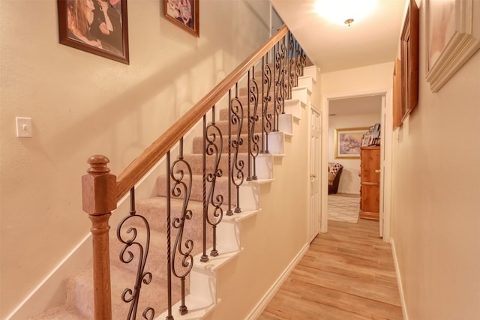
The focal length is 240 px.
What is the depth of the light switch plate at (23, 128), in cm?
148.2
